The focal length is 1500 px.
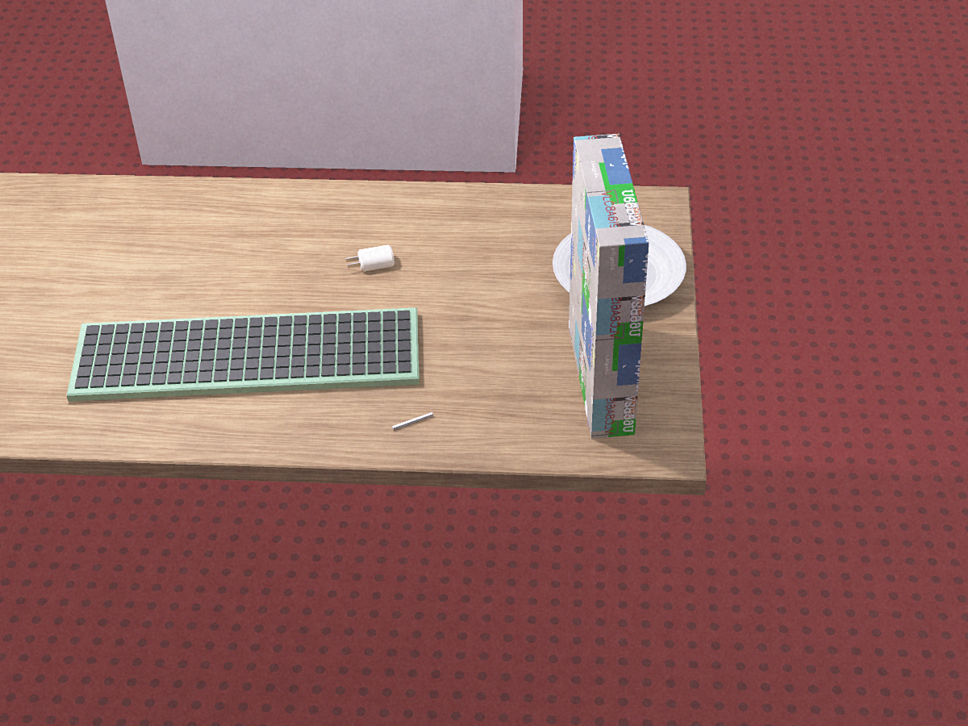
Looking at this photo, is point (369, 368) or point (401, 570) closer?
point (369, 368)

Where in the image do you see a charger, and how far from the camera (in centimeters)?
[373, 258], 200.2 centimeters

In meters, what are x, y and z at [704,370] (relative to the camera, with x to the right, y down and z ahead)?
(0.436, 0.015, 2.962)

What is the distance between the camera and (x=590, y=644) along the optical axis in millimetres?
2510

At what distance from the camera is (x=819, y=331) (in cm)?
303.4

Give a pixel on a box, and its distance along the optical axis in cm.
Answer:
(607,284), 162.0 cm

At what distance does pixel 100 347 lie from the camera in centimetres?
189.9

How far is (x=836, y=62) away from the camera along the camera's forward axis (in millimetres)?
3714

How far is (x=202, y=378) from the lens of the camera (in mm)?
1856

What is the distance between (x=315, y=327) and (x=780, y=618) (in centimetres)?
106.4

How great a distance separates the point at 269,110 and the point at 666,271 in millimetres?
1593

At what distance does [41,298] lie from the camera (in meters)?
1.992

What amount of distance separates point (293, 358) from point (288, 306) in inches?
4.66

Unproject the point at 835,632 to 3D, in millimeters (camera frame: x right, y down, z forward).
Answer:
(589, 453, 2517)

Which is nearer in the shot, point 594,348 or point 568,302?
point 594,348

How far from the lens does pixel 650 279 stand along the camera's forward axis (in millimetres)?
1988

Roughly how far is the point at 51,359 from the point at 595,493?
3.777 feet

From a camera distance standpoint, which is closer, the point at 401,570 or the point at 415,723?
the point at 415,723

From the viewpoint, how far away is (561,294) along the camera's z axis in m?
1.978
